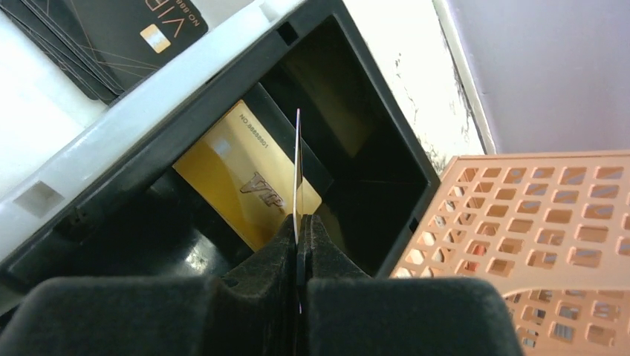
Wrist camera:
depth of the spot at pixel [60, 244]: 77 millimeters
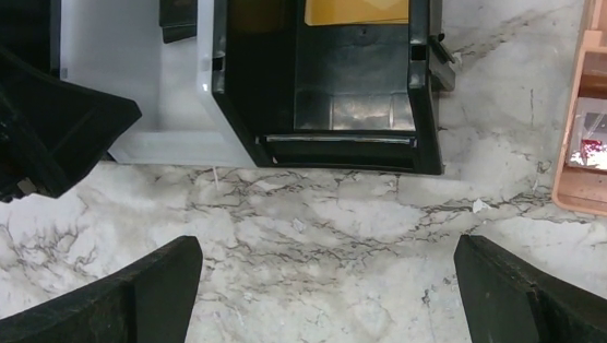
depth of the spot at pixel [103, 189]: 419 millimeters
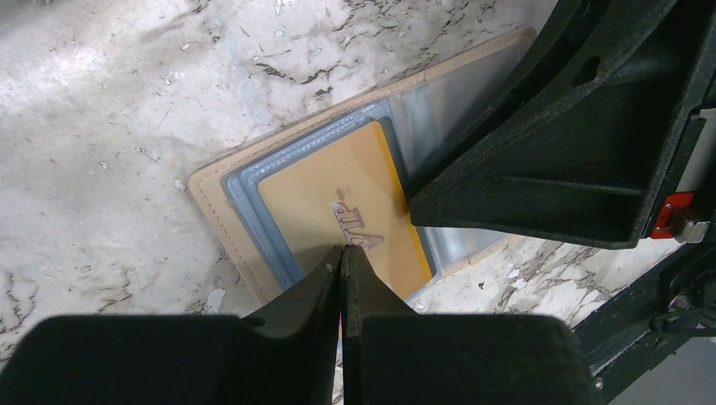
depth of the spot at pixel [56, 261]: 123 millimeters
